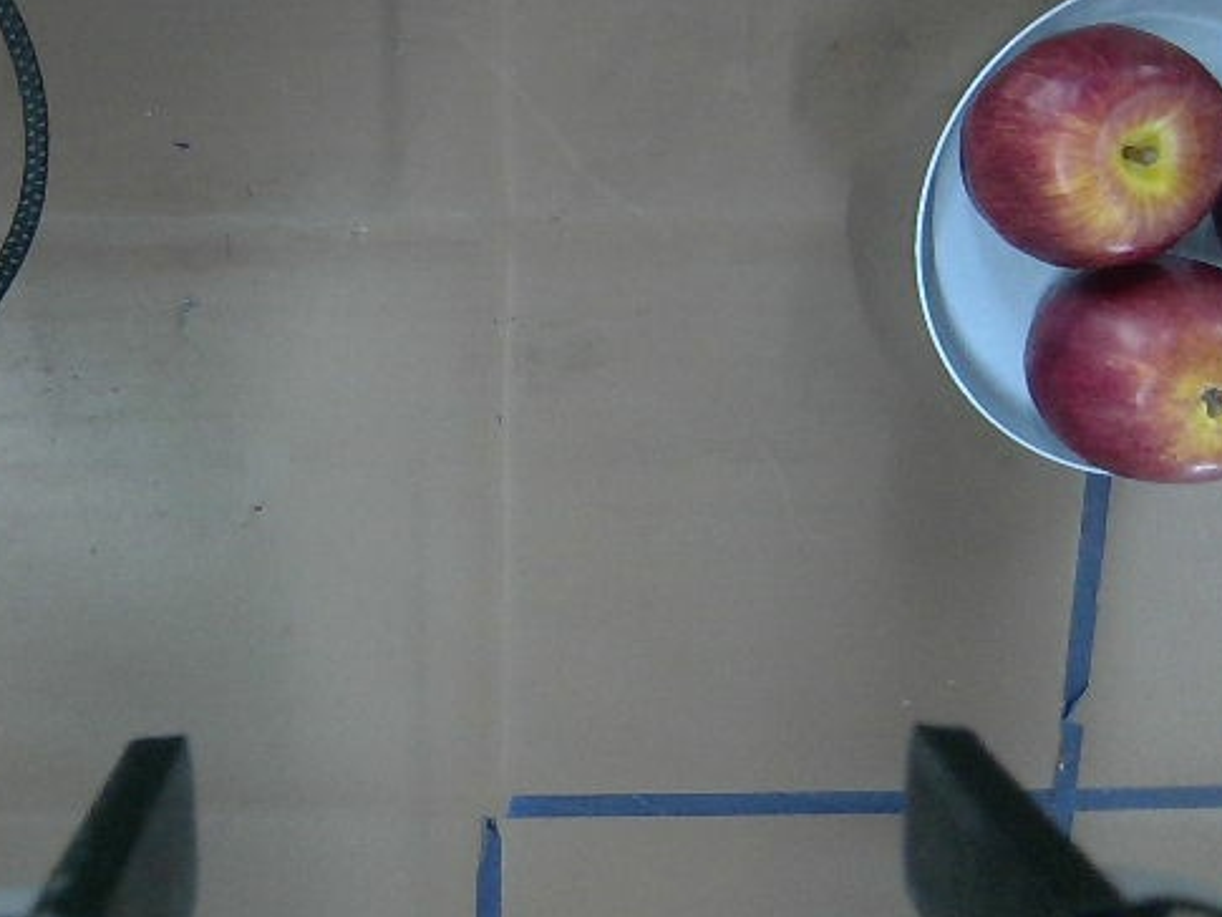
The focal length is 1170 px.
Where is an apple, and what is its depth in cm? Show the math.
Pixel: (1097, 142)
Endpoints: (1012, 61), (1183, 232)
Size in the image = sqrt((1183 - 1012)**2 + (232 - 61)**2) = 242 px
True size ~ 7.6 cm
Depth = focal length * true size / size in the image = 1170 * 7.6 / 242 = 36.7 cm
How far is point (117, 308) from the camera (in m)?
0.441
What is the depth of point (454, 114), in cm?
42.9
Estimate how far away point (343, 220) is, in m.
0.436
